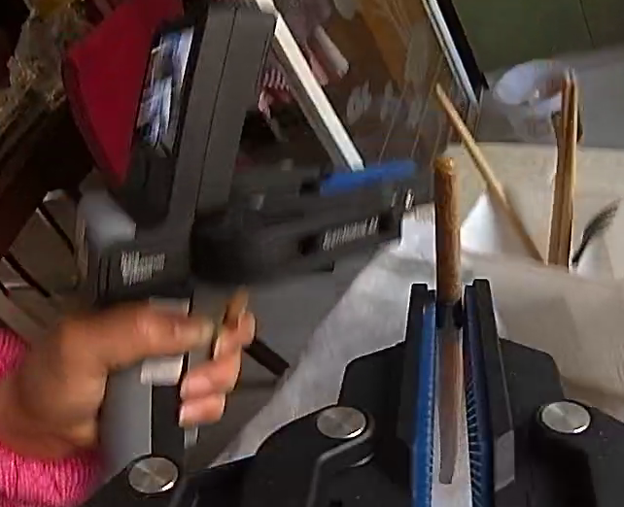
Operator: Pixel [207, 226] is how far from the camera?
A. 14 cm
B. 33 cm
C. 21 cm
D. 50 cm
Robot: C
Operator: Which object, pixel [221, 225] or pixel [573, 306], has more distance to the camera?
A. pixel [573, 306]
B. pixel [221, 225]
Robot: A
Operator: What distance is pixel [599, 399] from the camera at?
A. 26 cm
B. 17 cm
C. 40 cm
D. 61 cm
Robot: C
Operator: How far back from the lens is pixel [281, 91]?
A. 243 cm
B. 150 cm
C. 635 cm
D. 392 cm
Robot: B
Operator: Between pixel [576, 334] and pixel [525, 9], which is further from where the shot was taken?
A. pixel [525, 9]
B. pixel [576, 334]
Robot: A
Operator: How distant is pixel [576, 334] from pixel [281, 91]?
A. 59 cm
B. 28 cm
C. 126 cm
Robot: C
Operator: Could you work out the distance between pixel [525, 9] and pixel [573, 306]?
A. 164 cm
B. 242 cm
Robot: A
